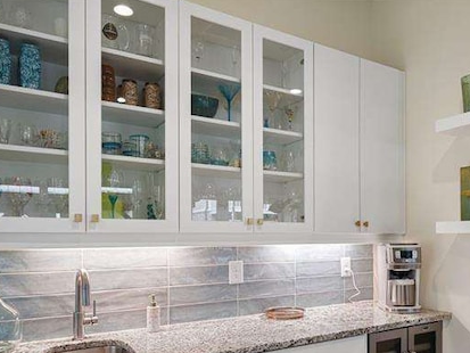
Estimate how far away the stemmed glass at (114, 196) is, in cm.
185.9
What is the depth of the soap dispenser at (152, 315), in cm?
207.4
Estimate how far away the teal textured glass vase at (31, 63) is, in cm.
173.5
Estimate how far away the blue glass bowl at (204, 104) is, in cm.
207.8
